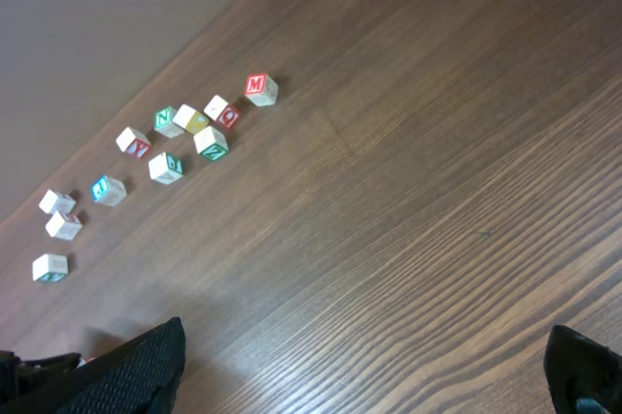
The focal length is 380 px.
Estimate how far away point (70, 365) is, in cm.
43.9
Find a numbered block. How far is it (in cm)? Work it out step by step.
Location: (262, 87)
Endpoints: (244, 90), (278, 90)
Size in pixels = 278 − 244 = 34 px
Real size ≈ 4.3 cm
Distance from the camera = focal length × real size ÷ size in pixels = 380 × 4.3 ÷ 34 = 48.1 cm
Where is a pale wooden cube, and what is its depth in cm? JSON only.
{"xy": [50, 265], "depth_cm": 52.8}
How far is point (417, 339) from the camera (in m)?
0.36
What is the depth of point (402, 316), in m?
0.37
